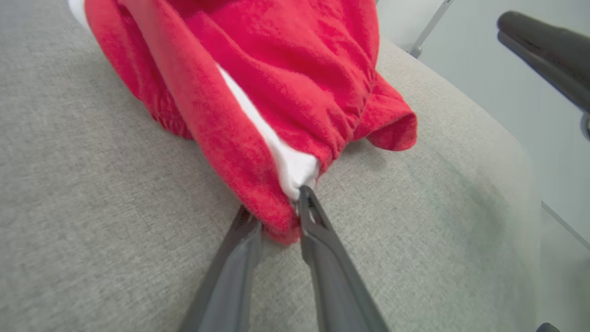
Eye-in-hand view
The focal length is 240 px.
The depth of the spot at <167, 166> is 0.114 metres.
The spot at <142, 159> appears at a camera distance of 0.111 metres.
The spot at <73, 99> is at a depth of 0.116 metres.
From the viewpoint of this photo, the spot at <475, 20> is 0.945 metres away.
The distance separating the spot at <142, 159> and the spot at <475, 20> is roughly 1.260 metres.
